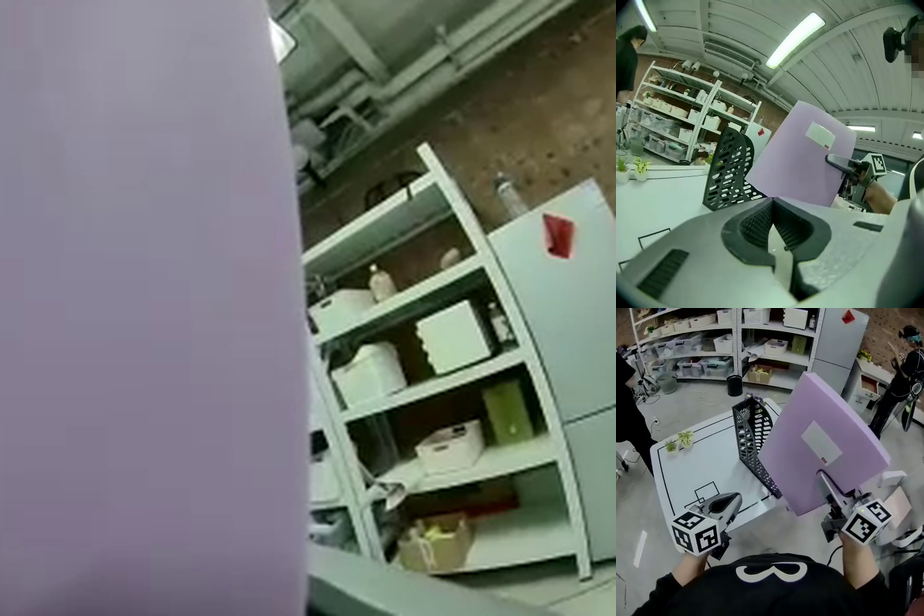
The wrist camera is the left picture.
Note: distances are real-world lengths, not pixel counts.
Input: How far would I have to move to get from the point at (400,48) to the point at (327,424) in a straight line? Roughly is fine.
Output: Estimated: 241 centimeters.
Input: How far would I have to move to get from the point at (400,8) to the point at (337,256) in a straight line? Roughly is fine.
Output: Estimated: 156 centimeters.
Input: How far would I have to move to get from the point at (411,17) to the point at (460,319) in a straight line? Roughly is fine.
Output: Estimated: 187 centimeters.
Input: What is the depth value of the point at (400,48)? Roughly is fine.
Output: About 253 centimeters.
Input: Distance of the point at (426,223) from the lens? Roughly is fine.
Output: Around 257 centimeters.
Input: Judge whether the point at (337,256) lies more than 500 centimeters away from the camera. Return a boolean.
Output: False
